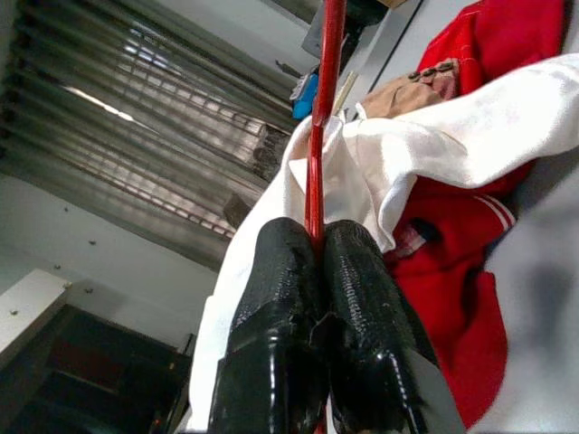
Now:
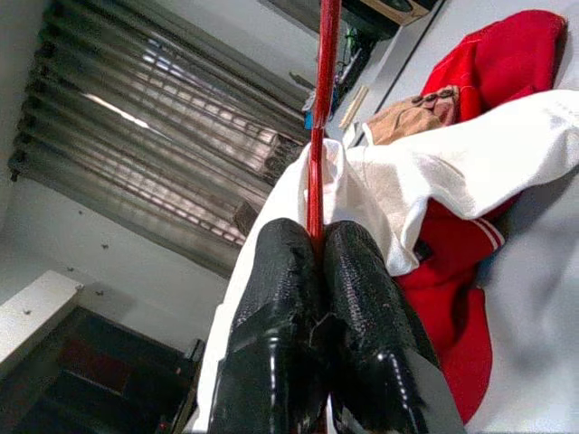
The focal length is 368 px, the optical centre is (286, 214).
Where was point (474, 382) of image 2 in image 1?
[484, 372]
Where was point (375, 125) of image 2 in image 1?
[370, 104]
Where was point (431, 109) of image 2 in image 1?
[430, 84]
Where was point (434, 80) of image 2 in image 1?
[431, 54]
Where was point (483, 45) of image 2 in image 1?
[483, 16]
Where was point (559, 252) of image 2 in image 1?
[573, 230]
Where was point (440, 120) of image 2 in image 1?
[439, 95]
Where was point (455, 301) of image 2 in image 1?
[460, 286]
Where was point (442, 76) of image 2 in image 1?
[440, 50]
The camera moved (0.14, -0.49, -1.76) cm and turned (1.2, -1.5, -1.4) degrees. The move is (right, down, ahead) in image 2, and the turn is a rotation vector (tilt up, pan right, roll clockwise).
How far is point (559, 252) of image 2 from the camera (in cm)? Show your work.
Match in image 1: (573, 230)
Lens distortion: small
Without the rotation = (573, 230) rotated by (-1.2, 1.5, 1.4) degrees = (589, 245)
Shift in x = 589 - 559 = 30 px
Pixels from centre = 589 - 286 = 303 px
Depth = (focal length * move right - pixels from centre * move ahead) / shift = (368 * 0.14 - 303 * (-1.76)) / 30 = (51.52 - (-533.28)) / 30 = 584.8 / 30 = 19.5 cm
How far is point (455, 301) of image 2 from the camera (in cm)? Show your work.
Match in image 1: (460, 286)
Lens distortion: small
Without the rotation = (460, 286) rotated by (-1.2, 1.5, 1.4) degrees = (471, 299)
Shift in x = 471 - 455 = 16 px
Pixels from centre = 471 - 286 = 185 px
Depth = (focal length * move right - pixels from centre * move ahead) / shift = (368 * 0.14 - 185 * (-1.76)) / 16 = (51.52 - (-325.6)) / 16 = 377.12 / 16 = 23.6 cm
